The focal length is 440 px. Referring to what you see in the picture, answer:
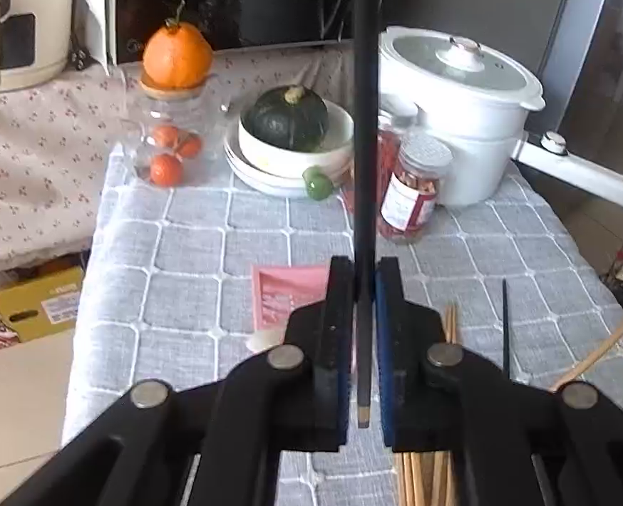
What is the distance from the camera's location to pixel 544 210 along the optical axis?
22.93 inches

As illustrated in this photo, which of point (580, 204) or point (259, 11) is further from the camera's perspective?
point (580, 204)

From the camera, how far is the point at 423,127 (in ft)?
1.566

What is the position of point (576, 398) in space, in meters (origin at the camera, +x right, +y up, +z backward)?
(0.046, -0.029, -0.066)

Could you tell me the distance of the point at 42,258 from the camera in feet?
1.946

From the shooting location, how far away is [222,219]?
0.494m

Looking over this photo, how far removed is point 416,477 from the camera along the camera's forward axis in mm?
300

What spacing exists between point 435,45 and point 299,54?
0.244 metres

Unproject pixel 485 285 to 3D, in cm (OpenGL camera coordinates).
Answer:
(19.5, -4.2, -47.1)

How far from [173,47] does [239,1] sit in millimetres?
177

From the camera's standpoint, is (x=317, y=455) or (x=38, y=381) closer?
(x=317, y=455)

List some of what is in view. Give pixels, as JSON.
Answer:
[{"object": "black chopstick", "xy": [365, 111]}]

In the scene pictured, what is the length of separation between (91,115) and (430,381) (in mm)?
617

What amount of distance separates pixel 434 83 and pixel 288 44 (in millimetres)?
281

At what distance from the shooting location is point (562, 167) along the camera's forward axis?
0.502 meters

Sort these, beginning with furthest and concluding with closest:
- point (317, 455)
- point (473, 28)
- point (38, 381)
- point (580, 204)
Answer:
point (580, 204) > point (473, 28) > point (38, 381) > point (317, 455)

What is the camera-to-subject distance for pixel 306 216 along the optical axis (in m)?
0.517

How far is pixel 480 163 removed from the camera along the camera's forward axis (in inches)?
19.74
